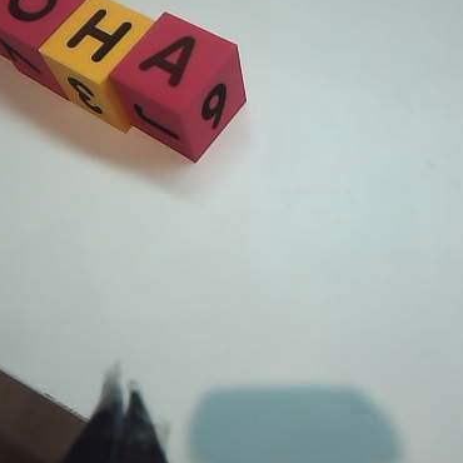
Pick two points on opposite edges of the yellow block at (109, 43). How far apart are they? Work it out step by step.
True size ≈ 6.7 cm
Endpoints: (76, 103), (129, 9)
Size in the image = √((129 - 76)² + (103 - 9)²) = 108 px
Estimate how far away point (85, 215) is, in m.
0.325
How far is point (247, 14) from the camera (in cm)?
37.1
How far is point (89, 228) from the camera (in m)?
0.321
